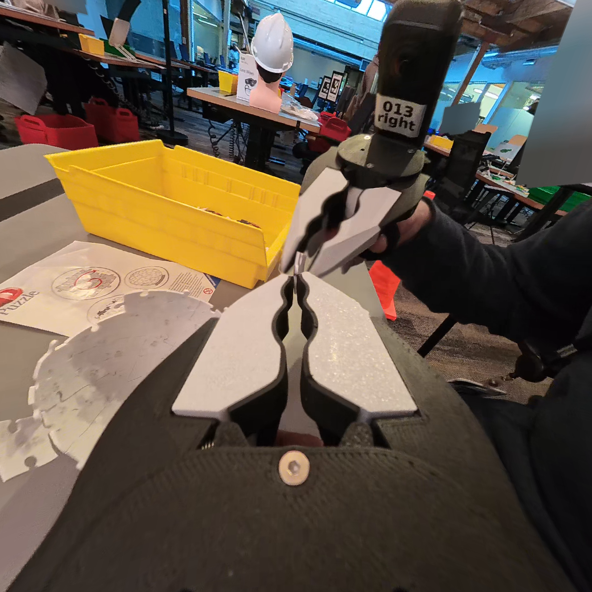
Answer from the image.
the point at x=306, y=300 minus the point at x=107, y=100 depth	-255.6 cm
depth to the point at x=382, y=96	18.8 cm
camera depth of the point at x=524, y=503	22.7 cm
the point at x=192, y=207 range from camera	28.9 cm
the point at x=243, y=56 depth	142.9 cm
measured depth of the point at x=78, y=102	235.9 cm
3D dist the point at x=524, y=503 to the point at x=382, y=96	37.2 cm
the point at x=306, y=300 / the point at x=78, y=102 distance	356.9 cm
